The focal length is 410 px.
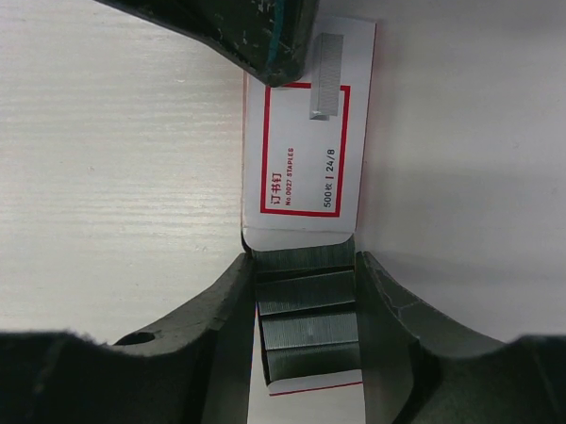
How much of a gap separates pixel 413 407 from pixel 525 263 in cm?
11.3

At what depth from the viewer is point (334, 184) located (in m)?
0.136

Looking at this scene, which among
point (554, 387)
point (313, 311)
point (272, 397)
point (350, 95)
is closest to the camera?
point (554, 387)

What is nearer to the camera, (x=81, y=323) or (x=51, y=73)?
(x=51, y=73)

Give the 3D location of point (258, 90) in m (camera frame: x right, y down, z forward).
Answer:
(-0.007, -0.038, 0.127)

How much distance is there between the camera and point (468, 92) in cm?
13.4

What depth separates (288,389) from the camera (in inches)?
6.05

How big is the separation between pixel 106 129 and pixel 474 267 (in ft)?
0.469

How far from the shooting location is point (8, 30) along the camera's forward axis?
142 millimetres

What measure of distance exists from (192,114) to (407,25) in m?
0.078

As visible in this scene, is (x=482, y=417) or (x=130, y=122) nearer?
(x=482, y=417)

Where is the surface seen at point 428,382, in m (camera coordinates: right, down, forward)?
(0.019, 0.023, 0.053)

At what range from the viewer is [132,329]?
0.165 metres

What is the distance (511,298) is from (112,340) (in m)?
0.158

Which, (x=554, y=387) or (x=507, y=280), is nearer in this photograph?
(x=554, y=387)

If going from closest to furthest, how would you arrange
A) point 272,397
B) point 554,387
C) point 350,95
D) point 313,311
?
point 554,387 < point 350,95 < point 313,311 < point 272,397

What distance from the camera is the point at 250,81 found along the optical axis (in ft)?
0.419

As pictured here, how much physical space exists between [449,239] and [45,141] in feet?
0.492

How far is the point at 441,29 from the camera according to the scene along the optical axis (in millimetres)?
130

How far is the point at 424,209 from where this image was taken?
0.475 ft

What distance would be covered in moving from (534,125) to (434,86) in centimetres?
3.8

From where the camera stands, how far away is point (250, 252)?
0.143 metres

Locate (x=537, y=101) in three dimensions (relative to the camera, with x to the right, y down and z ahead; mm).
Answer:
(87, -38, 133)
